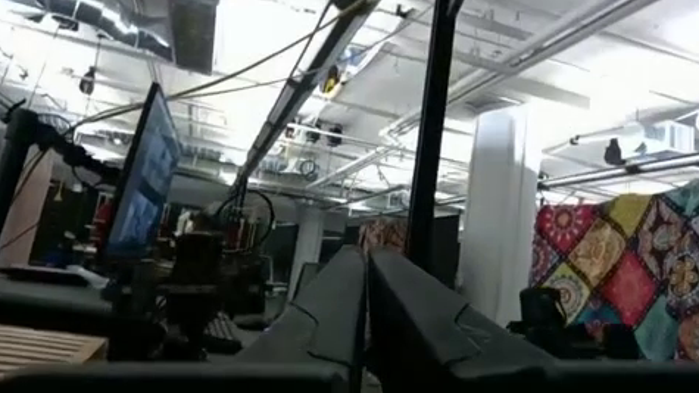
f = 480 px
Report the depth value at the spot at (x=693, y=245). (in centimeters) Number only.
215.2
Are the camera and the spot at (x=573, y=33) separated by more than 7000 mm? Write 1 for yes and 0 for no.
0
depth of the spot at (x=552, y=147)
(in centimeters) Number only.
435.8
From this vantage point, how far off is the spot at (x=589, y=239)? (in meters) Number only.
2.748
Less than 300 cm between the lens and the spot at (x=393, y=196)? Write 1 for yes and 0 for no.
0
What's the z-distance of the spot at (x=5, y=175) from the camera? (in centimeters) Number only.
100.6
